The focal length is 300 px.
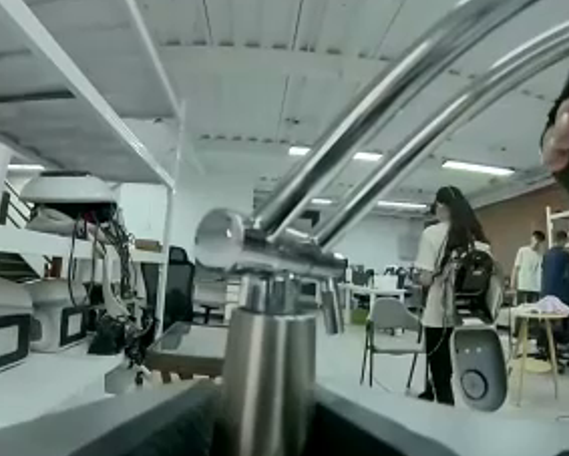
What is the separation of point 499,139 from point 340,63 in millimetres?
2786

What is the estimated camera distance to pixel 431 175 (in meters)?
4.703

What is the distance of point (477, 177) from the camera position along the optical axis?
4854mm

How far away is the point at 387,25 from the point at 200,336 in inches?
97.44

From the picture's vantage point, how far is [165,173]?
4.580 feet

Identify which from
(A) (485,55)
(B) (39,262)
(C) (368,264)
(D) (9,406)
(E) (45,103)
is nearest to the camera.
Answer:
(D) (9,406)

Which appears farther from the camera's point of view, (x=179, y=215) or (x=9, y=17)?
(x=179, y=215)

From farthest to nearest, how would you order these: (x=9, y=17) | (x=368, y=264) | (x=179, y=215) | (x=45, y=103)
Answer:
(x=368, y=264)
(x=179, y=215)
(x=45, y=103)
(x=9, y=17)

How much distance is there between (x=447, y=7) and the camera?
5.901 feet

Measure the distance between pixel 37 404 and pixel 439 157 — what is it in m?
5.016

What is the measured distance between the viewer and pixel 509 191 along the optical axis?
4663 millimetres

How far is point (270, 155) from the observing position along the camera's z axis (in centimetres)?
427.9

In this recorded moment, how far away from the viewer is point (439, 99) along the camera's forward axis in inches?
117.33

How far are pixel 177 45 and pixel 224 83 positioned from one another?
67.9 centimetres

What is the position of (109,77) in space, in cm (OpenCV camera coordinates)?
(-79.5, -71.1, 117.8)

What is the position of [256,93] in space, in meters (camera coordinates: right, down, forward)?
(-0.277, -1.445, 3.077)

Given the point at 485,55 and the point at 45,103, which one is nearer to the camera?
the point at 45,103

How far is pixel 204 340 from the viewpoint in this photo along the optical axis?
1.239 meters

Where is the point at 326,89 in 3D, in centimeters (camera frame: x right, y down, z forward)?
(45.6, -142.0, 297.4)

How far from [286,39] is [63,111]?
6.808 feet

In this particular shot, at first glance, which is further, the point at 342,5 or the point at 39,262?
the point at 39,262

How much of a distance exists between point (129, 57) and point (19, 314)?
3.449 ft

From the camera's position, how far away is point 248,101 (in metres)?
3.232
